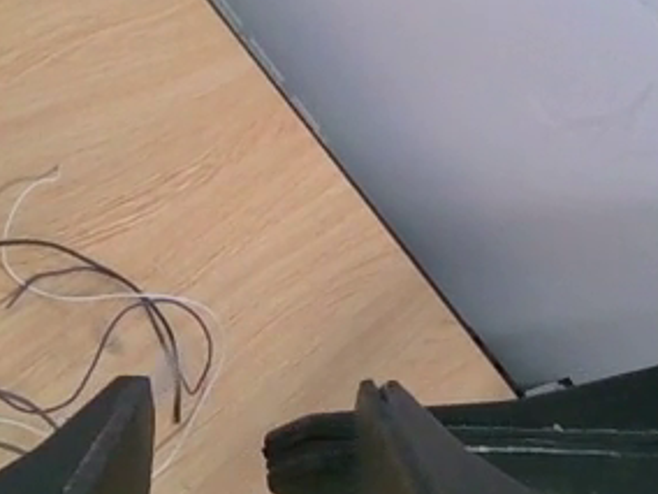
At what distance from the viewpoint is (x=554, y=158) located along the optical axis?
75.2 cm

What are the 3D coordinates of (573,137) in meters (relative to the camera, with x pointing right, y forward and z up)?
(0.191, 0.739, 0.085)

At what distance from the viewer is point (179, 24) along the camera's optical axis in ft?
2.367

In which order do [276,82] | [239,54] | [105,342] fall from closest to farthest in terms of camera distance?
[105,342]
[239,54]
[276,82]

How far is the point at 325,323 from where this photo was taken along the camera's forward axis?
2.164ft

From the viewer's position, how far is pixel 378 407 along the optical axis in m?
0.125

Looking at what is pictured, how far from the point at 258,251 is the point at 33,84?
19.1cm

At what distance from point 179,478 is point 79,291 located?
0.409 ft

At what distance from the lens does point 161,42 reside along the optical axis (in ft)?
2.277

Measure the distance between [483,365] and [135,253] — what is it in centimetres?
33.4

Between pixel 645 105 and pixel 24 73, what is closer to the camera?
pixel 24 73

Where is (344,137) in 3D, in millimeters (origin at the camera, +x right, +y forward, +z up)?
(12, 828, 97)

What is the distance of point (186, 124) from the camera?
66.7 centimetres

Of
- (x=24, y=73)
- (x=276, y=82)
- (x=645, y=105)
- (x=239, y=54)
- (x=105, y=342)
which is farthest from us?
(x=276, y=82)

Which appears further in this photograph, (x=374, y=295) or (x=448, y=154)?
(x=448, y=154)

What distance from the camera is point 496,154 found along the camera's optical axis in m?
0.772

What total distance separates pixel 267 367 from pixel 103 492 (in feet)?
1.666

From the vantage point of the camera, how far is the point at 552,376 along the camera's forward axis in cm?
83.7

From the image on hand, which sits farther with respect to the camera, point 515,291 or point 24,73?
point 515,291

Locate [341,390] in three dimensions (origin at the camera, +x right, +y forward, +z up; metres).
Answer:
(0.008, 0.636, -0.101)

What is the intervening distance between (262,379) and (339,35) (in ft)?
1.105

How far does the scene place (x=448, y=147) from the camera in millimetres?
789

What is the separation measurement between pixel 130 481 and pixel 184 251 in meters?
0.491
